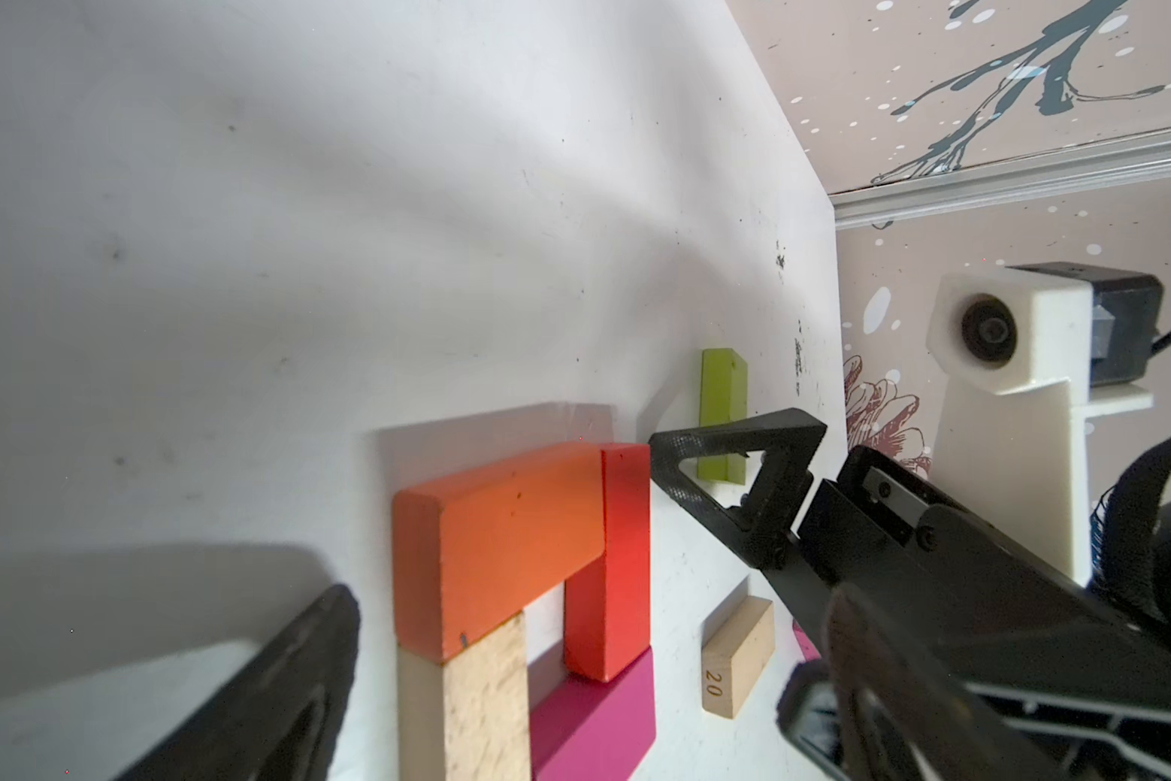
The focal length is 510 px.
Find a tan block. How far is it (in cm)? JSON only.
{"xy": [466, 697], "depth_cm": 10.2}
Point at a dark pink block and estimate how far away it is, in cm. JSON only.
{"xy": [591, 729], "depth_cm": 13.6}
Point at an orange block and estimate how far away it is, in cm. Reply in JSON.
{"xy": [496, 528], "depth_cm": 11.1}
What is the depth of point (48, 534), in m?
0.066
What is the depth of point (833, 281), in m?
0.661
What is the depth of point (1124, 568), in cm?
17.4
